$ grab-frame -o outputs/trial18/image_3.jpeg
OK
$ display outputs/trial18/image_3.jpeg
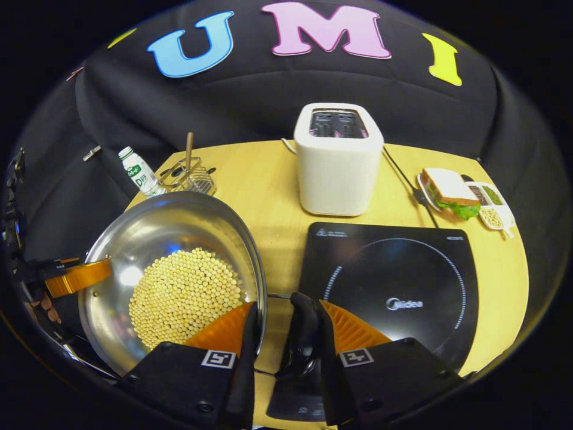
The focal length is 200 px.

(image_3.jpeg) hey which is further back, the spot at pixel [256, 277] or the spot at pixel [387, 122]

The spot at pixel [387, 122]

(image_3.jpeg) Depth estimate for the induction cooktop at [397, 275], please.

21.3 centimeters

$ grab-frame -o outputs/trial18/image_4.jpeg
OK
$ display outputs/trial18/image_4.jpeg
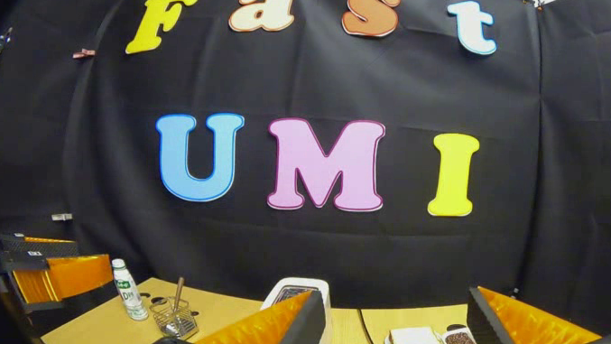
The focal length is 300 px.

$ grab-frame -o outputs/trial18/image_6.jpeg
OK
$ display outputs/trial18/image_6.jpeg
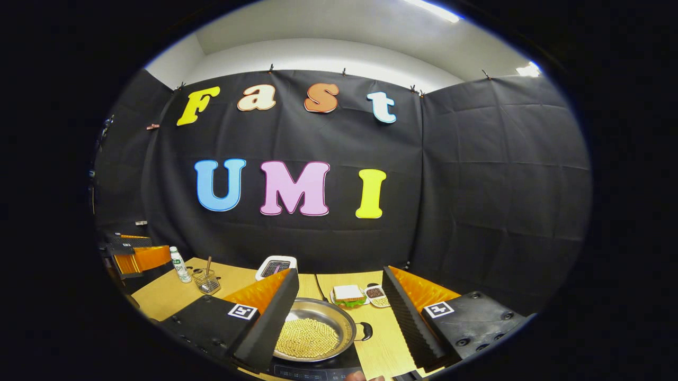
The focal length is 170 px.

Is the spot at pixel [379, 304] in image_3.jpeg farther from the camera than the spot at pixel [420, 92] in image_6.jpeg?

No

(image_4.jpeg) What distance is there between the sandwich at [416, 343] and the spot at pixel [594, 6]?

152.2 centimeters

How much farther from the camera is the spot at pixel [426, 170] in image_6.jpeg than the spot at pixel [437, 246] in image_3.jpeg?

85.2 centimeters

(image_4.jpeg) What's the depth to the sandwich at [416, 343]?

49.7 centimeters

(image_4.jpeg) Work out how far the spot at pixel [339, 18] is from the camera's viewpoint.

97.7 centimeters

